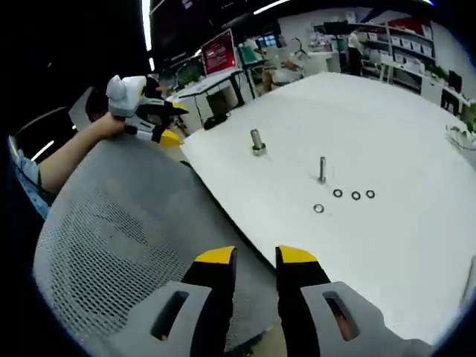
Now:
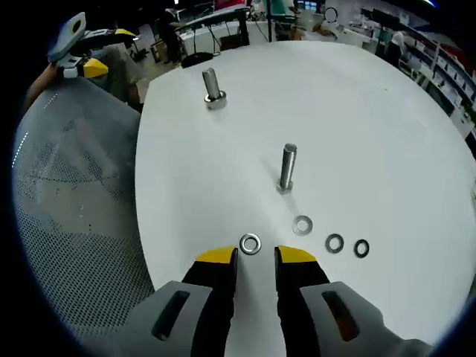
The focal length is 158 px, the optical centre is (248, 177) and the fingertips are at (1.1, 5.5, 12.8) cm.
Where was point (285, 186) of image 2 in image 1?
[322, 180]
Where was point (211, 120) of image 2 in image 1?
[261, 161]
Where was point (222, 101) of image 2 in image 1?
[264, 149]
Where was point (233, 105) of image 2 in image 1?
[271, 150]
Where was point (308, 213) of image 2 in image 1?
[337, 187]
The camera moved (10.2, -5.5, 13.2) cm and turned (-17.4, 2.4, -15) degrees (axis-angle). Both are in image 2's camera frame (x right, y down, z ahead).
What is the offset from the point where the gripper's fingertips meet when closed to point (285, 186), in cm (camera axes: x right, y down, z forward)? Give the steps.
Same point in image 1: (322, 180)
Lens distortion: too large to triangulate
Estimated depth ≈ 15.3 cm
Right of the camera = (x - centre x) * depth / focal length = (285 - 248) * 15.3 / 158 = 3.6 cm
Down from the camera = (y - centre y) * depth / focal length = (186 - 177) * 15.3 / 158 = 0.9 cm
Offset = (right, down, depth) - fingertips = (3.6, 0.9, 15.3) - (1.1, 5.5, 12.8) = (2.5, -4.6, 2.5) cm
Between the fingers? no
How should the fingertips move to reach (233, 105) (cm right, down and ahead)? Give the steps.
Same point in image 1: (271, 150)
Lens distortion: small
Without the rotation = (271, 150) rotated by (17.4, -2.4, 15) degrees = (280, 104)
Parallax in x = 280 - 233 = 47 px
Pixels from centre = 280 - 248 = 32 px
Depth = (focal length * move right - pixels from centre * move ahead) / parallax = (158 * 10.2 - 32 * 13.2) / 47 = (1611.6 - 422.4) / 47 = 1189.2 / 47 = 25.3 cm
Right of the camera ≈ -2.5 cm
Down from the camera ≈ -12.5 cm
Offset = (right, down, depth) - fingertips = (-2.5, -12.5, 25.3) - (1.1, 5.5, 12.8) = (-3.6, -18.0, 12.5) cm
Between the fingers? no
